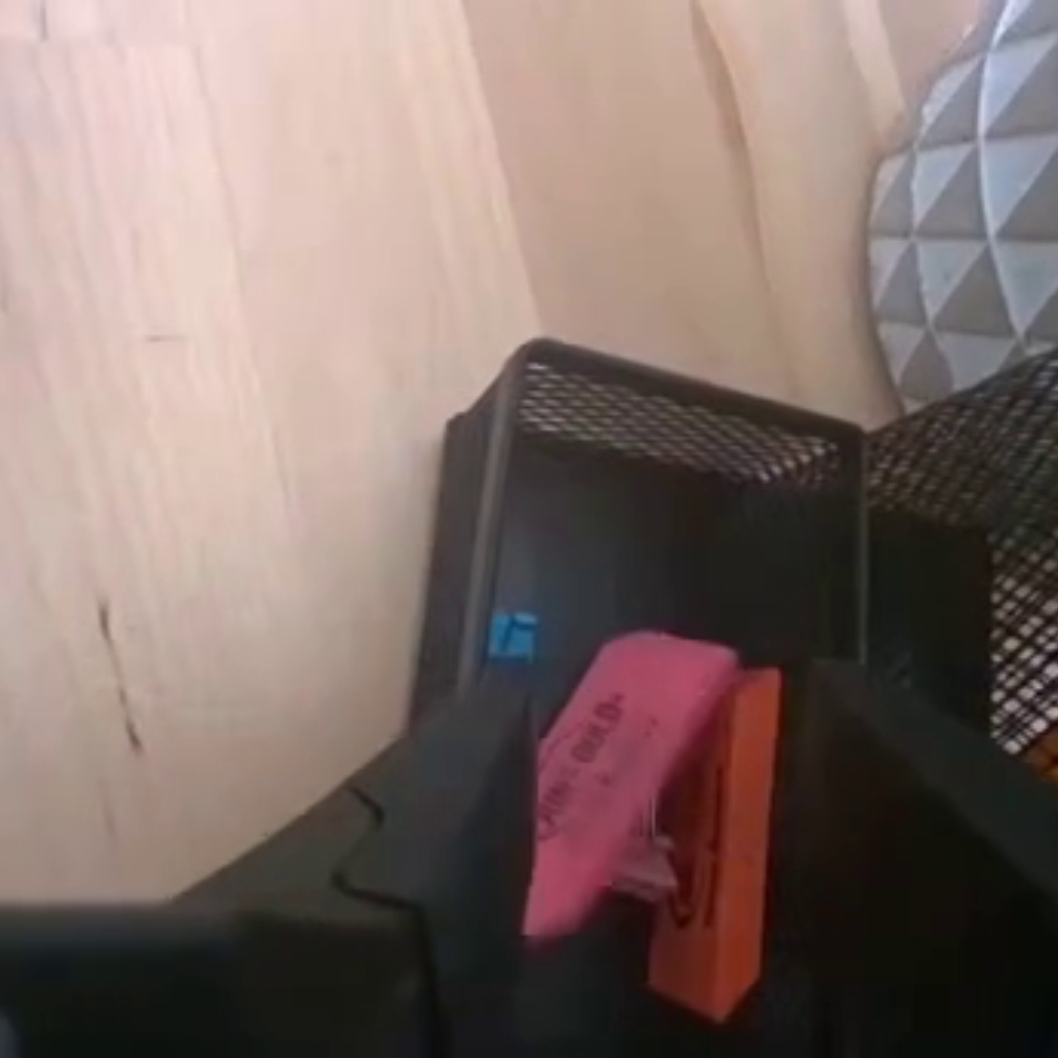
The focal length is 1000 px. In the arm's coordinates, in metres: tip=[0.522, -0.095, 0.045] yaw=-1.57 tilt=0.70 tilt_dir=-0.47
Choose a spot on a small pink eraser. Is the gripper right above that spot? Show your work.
Small pink eraser: pixel (656, 687)
Going straight down, the gripper lands at: (529, 745)
Offset right in the image ≈ 0.017 m
Offset up in the image ≈ 0.008 m
Image right, in the arm's axes = (cos(yaw), sin(yaw)) = (cos(-1.57), sin(-1.57)) = (0.001, -1.000)
Image up, in the arm's axes = (-sin(yaw), cos(yaw)) = (1.000, 0.001)
Move = offset right * image right + offset up * image up = 0.017 * (0.001, -1.000) + 0.008 * (1.000, 0.001) = (0.008, -0.017) m
New position = tip + move = (0.522, -0.095) + (0.008, -0.017) = (0.530, -0.112) m
Length of the move = sqrt(0.008^2 + (-0.017)^2) = 0.019 m
Lined up (within 0.02 m)? 0.019 < 0.02, so yes
